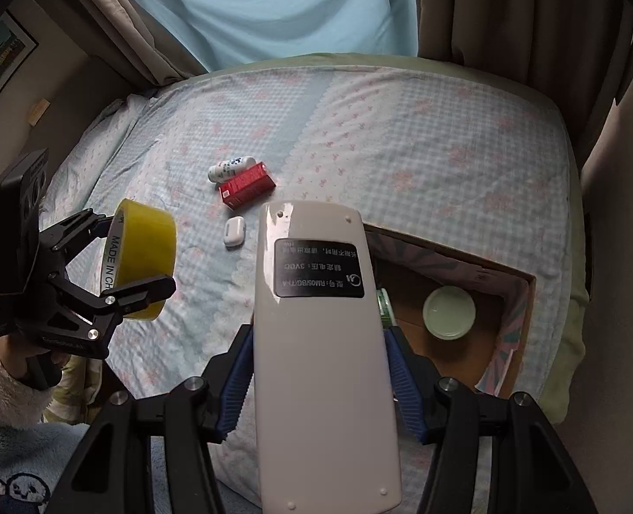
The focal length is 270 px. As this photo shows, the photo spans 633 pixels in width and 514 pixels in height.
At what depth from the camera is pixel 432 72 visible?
19.07 inches

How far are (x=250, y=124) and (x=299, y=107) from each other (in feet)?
0.429

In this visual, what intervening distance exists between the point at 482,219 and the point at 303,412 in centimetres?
40.5

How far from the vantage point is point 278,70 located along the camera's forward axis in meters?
0.649

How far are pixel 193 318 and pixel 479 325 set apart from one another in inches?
19.17

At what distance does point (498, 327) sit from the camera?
0.300 metres

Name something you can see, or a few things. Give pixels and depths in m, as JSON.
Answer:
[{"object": "white earbud case", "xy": [233, 233], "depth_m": 0.487}, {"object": "bed", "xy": [428, 139], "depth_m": 0.440}, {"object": "white remote control", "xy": [323, 358], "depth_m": 0.095}, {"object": "white bottle", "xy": [230, 166], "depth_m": 0.514}, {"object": "pale green lidded jar", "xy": [449, 311], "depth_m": 0.302}, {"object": "red box", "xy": [246, 185], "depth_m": 0.487}]

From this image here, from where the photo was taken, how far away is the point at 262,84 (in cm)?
65.8

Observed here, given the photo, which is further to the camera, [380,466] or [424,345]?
[424,345]

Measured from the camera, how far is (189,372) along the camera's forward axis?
0.424 metres

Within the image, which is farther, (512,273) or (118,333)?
(118,333)

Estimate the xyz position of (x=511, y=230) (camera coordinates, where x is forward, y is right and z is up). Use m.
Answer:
(0.341, 0.309, 0.044)

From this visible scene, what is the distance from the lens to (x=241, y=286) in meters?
0.463

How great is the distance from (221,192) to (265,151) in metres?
0.139

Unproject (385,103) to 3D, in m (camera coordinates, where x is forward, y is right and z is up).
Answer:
(0.502, 0.150, 0.337)

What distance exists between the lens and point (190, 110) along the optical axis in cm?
74.4

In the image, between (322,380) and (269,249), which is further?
(269,249)

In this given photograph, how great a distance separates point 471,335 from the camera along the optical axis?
1.032 feet
